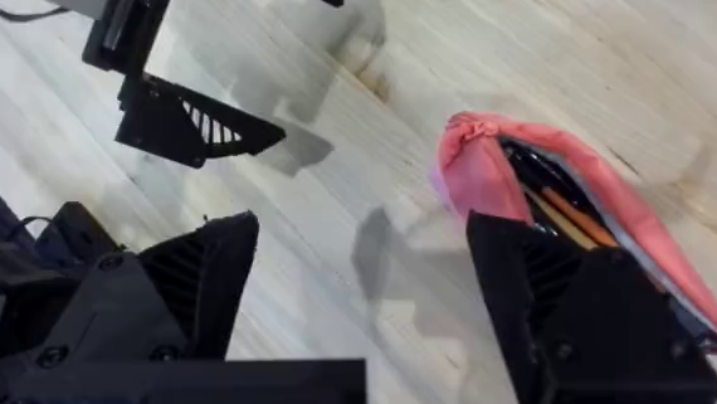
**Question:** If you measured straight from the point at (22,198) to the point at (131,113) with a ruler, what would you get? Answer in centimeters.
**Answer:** 34.5 cm

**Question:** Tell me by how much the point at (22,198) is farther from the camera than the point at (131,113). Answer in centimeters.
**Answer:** 24.2 cm

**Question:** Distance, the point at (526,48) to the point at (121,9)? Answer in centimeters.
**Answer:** 29.4 cm

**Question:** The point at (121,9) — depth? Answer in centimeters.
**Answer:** 23.8 cm

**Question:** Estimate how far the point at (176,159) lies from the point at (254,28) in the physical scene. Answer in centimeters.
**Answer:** 20.2 cm

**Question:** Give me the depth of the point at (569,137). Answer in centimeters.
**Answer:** 29.4 cm

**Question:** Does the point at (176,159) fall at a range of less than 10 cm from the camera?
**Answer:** no

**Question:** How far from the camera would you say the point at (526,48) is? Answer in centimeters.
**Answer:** 37.2 cm

